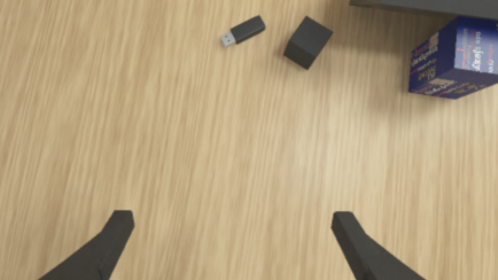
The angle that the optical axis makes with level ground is 80°.
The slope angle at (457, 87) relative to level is 90°.
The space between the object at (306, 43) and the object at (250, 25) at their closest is 2.9 cm.
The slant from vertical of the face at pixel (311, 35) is 90°.
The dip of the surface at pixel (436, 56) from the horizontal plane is 90°.
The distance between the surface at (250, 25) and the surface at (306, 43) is 6.1 cm.
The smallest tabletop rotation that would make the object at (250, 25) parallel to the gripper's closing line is 27°.
